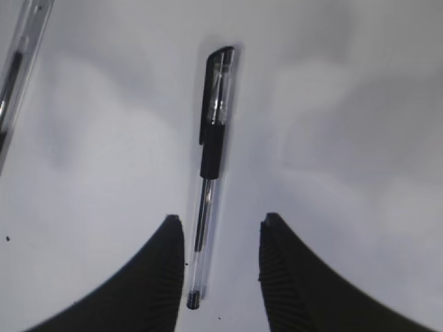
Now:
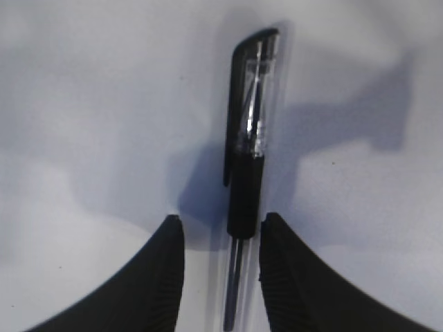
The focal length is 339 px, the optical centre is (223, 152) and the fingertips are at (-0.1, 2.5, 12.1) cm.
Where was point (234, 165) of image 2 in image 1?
[206, 131]
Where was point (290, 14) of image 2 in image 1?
[243, 39]
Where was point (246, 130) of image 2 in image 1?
[214, 106]
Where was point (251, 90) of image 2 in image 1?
[217, 82]
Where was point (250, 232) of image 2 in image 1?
[215, 175]
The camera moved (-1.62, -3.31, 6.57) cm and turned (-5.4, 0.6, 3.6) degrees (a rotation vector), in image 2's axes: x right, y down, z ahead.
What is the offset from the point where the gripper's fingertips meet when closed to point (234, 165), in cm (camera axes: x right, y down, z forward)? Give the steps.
In image 1: (206, 131)
Lens distortion: small
Without the rotation = (206, 131) rotated by (5.4, -0.6, -3.6) degrees = (200, 100)
Parallax in y = 100 - 165 = -65 px
Pixels from centre = 100 - 152 = -52 px
Depth = (focal length * move down - pixels from centre * move ahead) / parallax = (339 * (-3.31) - (-52) * 6.57) / (-65) = (-1122.09 - (-341.64)) / (-65) = -780.45 / (-65) = 12.0 cm
Right of the camera = (x - centre x) * depth / focal length = (234 - 223) * 12.0 / 339 = 0.4 cm
Down from the camera = (y - centre y) * depth / focal length = (165 - 152) * 12.0 / 339 = 0.5 cm
Offset = (right, down, depth) - fingertips = (0.4, 0.5, 12.0) - (-0.1, 2.5, 12.1) = (0.5, -2.0, -0.1) cm
If I closed now, would that point be between the fingertips? no
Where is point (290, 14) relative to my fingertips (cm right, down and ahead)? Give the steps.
In image 1: (243, 39)
Lens distortion: small
Without the rotation = (243, 39) rotated by (5.4, -0.6, -3.6) degrees = (232, 1)
Parallax in x = 232 - 290 = -58 px
Pixels from centre = 232 - 223 = 9 px
Depth = (focal length * move right - pixels from centre * move ahead) / parallax = (339 * (-1.62) - 9 * 6.57) / (-58) = (-549.18 - 59.13) / (-58) = -608.31 / (-58) = 10.5 cm
Right of the camera = (x - centre x) * depth / focal length = (290 - 223) * 10.5 / 339 = 2.1 cm
Down from the camera = (y - centre y) * depth / focal length = (14 - 152) * 10.5 / 339 = -4.3 cm
Offset = (right, down, depth) - fingertips = (2.1, -4.3, 10.5) - (-0.1, 2.5, 12.1) = (2.2, -6.8, -1.6) cm
If I closed now, would that point be between the fingertips? no
